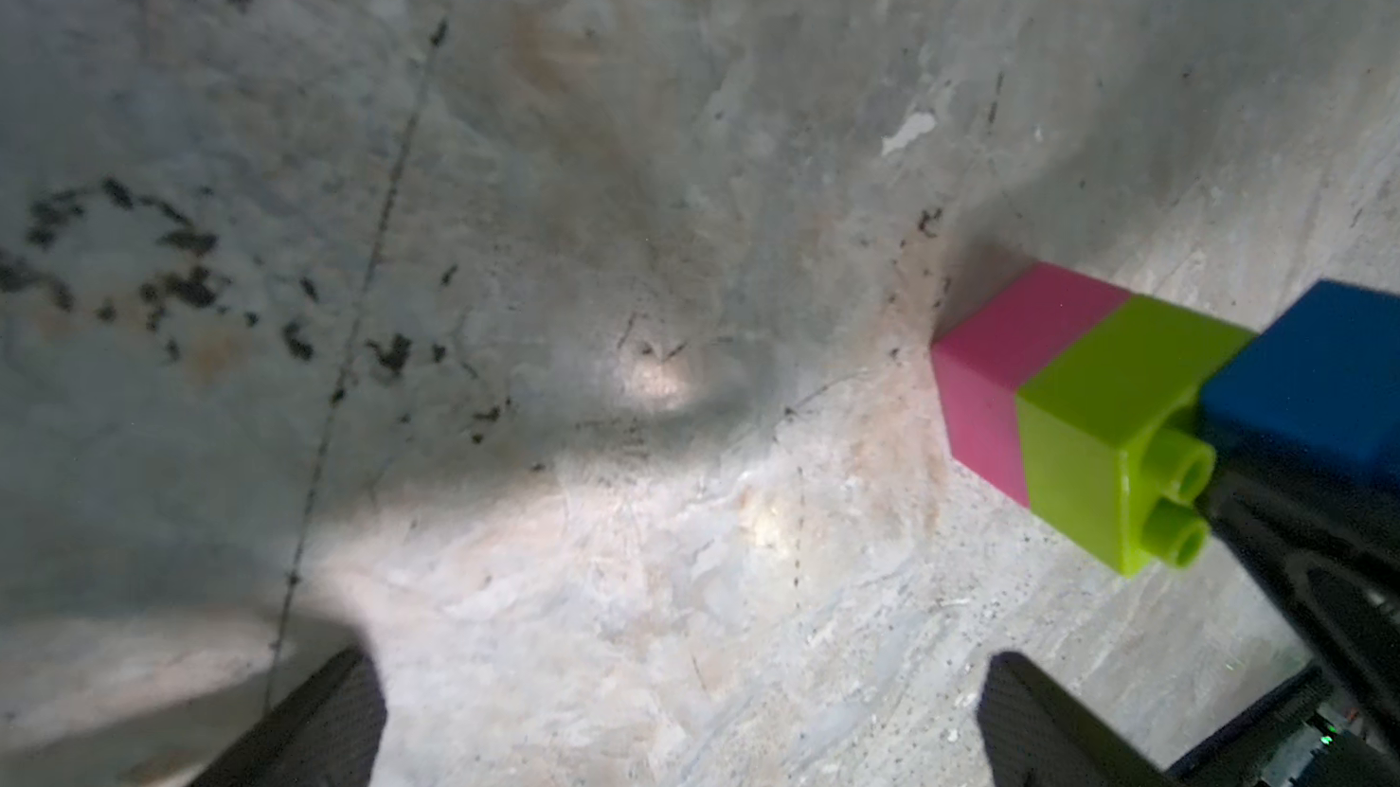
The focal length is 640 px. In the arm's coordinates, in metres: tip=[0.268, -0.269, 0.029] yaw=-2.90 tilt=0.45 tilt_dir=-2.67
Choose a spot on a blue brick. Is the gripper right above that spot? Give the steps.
Blue brick: at (1356, 390)
Spot straight below the gripper: (630, 573)
Gap right in the picture ≈ 0.098 m
Gap up in the picture ≈ 0.036 m
Picture right, in the arm's axes = (cos(yaw), sin(yaw)) = (cos(-2.90), sin(-2.90)) = (-0.971, -0.239)
Picture up, in the arm's axes = (-sin(yaw), cos(yaw)) = (0.239, -0.971)
Move = gap right × picture right + gap up × picture up = 0.098 × (-0.971, -0.239) + 0.036 × (0.239, -0.971) = (-0.087, -0.058) m
Target = tip + move = (0.268, -0.269) + (-0.087, -0.058) = (0.181, -0.327) m
Distance to move = √((-0.087)² + (-0.058)²) = 0.105 m
Lined up (within 0.02 m)? 0.105 ≥ 0.02, so no
